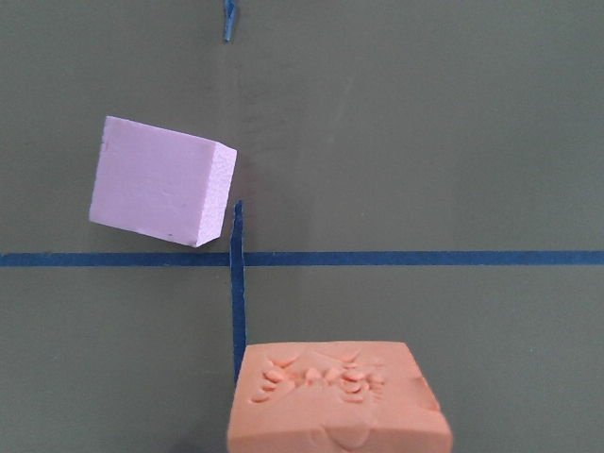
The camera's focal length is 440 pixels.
1. how far apart the spot at (378, 242) and the spot at (377, 228)
(in cm) Reply in plain English.
In the real scene, the spot at (378, 242) and the spot at (377, 228) are separated by 0.9 cm, point to point.
2. For this image, determine the depth of the spot at (422, 408). (in cm) Reply in plain English.
The estimated depth of the spot at (422, 408) from the camera is 12.8 cm.
3. Give me the difference in range between the spot at (377, 228) and the spot at (131, 193), the first being farther. (in cm) Reply in plain English.
The spot at (377, 228) sits deeper in the scene than the spot at (131, 193), by 5.7 cm.
4. For this image, determine the depth of the spot at (413, 141). (in cm) Reply in plain English.
The camera sees the spot at (413, 141) at a depth of 29.0 cm.
5. please estimate depth for the spot at (378, 242)
(in cm) Reply in plain English.
Along the camera's viewing axis, the spot at (378, 242) is 29.7 cm out.
